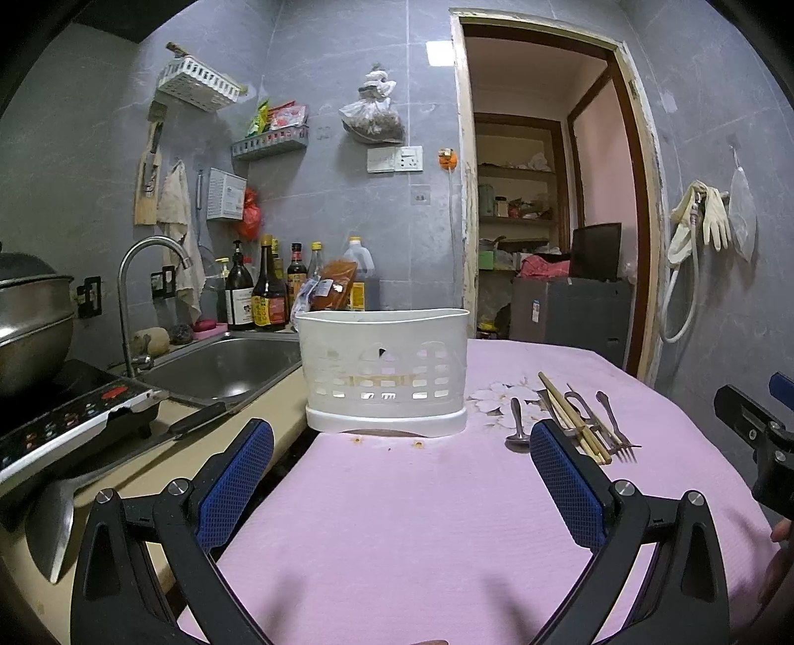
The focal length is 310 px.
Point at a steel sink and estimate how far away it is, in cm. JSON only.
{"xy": [224, 362], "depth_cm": 70.6}
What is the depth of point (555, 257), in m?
1.802
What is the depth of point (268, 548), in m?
0.158
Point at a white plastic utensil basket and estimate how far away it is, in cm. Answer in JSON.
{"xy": [386, 370], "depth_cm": 30.0}
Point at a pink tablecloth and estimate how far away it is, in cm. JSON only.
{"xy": [397, 521], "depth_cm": 19.6}
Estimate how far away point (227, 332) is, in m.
0.766
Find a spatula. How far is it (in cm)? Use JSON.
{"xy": [194, 419], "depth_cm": 26.8}
